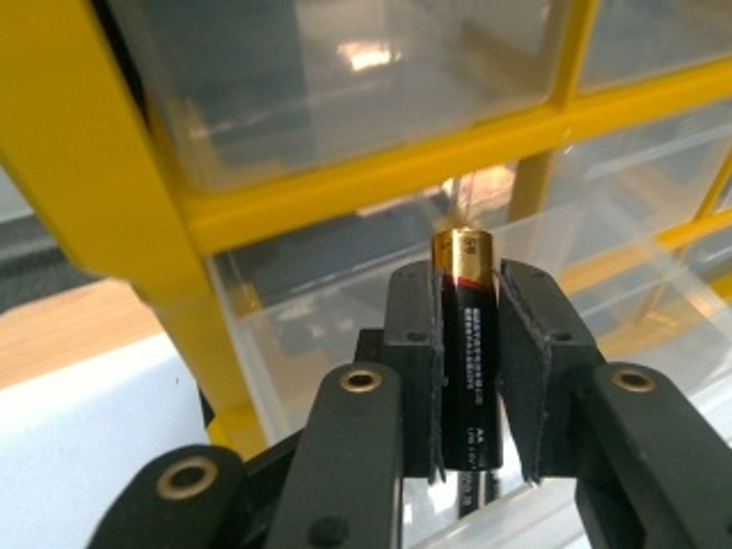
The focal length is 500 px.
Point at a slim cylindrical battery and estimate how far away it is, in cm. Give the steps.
Pixel: (463, 245)
Edge pixels: (462, 229), (474, 469)
Size in the image = √((474 − 462)² + (469 − 229)²) = 240 px
Real size ≈ 4.9 cm
Depth = focal length × real size / size in the image = 500 × 4.9 / 240 = 10.2 cm
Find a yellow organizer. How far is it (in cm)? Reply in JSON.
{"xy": [593, 106], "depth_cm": 16.4}
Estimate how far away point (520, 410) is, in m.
0.087
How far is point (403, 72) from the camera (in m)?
0.132
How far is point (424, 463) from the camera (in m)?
0.081
